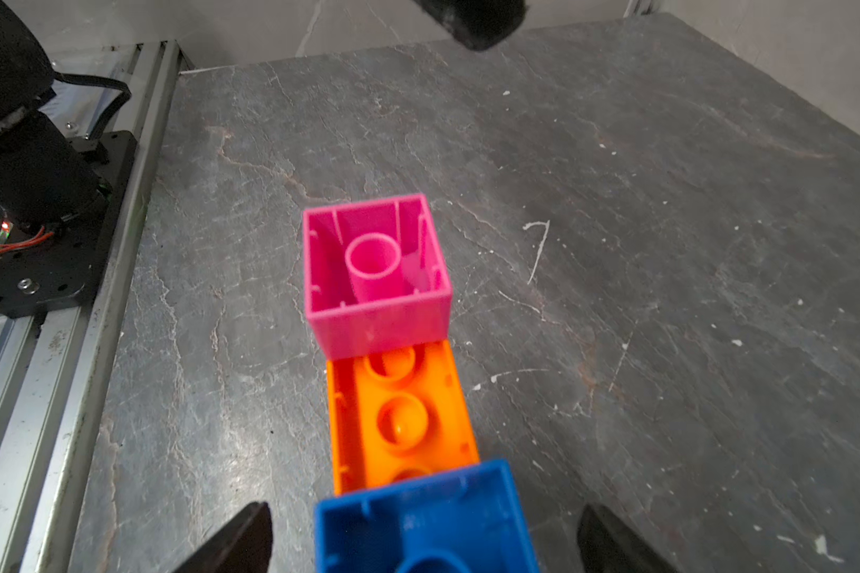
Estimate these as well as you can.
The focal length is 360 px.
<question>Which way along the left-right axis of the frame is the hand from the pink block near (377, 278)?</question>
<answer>Right</answer>
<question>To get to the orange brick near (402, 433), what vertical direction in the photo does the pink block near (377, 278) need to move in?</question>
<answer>Down</answer>
